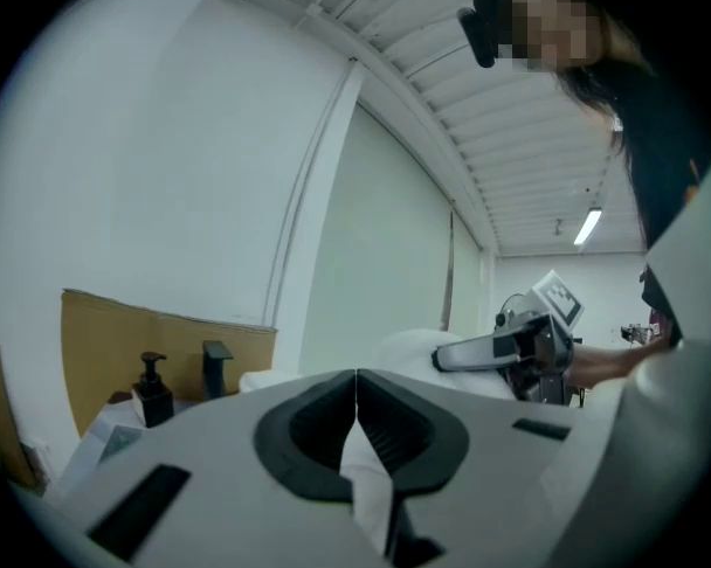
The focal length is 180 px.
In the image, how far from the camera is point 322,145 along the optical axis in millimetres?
564

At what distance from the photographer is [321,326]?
0.755 m

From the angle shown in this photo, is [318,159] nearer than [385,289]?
Yes

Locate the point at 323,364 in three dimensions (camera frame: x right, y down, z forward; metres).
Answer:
(-0.146, 0.366, 0.755)

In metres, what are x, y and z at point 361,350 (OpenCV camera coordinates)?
(0.036, 0.369, 0.945)

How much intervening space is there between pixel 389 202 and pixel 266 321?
3.522ft

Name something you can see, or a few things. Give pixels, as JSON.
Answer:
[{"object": "ribbed ceiling", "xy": [494, 117]}, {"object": "strip light", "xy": [586, 227]}]

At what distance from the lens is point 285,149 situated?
1.640 feet

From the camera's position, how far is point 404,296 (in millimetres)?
1232

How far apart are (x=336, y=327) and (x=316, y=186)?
0.607 m

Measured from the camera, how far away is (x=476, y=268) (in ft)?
9.116

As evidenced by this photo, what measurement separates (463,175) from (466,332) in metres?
2.202

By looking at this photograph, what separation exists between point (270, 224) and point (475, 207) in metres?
2.660

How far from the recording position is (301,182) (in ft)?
1.760

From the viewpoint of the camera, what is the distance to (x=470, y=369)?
132 millimetres

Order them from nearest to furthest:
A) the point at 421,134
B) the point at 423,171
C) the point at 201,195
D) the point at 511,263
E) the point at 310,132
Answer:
the point at 201,195, the point at 310,132, the point at 421,134, the point at 423,171, the point at 511,263

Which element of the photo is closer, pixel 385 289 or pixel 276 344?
pixel 276 344

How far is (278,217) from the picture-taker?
49.9 cm
